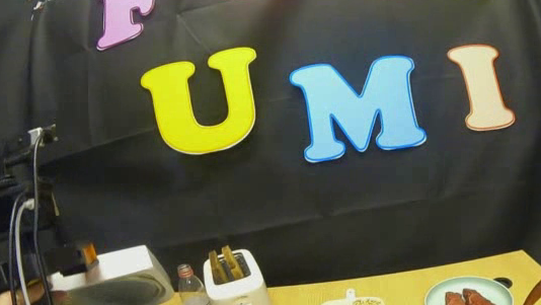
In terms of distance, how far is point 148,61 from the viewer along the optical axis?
86.0cm

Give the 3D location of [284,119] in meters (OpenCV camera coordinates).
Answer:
(0.035, -0.102, 0.870)

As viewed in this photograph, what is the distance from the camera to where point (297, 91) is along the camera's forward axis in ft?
2.828

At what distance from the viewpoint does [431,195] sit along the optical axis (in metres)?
0.838

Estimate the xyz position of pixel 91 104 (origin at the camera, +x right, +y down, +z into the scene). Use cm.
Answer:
(-53.2, -18.5, 86.1)

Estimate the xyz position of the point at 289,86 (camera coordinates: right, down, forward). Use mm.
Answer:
(45, -202, 861)

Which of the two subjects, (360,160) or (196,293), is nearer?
(196,293)

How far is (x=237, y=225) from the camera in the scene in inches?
35.20

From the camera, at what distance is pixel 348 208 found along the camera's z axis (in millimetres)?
871

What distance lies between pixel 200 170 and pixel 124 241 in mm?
347

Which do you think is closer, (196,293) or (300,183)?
(196,293)

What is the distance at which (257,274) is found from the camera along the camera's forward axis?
0.627 m

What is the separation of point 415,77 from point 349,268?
654 millimetres

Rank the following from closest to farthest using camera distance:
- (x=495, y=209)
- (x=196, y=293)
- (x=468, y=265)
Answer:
(x=196, y=293) → (x=468, y=265) → (x=495, y=209)

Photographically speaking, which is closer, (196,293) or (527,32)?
(196,293)

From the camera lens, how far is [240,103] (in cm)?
86.0

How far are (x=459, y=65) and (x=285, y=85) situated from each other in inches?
19.90

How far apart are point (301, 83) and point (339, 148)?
0.225 m

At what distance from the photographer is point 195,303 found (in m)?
0.584

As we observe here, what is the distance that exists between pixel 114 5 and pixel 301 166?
2.772ft

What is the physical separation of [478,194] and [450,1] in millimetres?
689

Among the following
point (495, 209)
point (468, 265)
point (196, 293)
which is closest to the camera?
point (196, 293)

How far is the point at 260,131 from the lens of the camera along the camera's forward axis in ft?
2.873
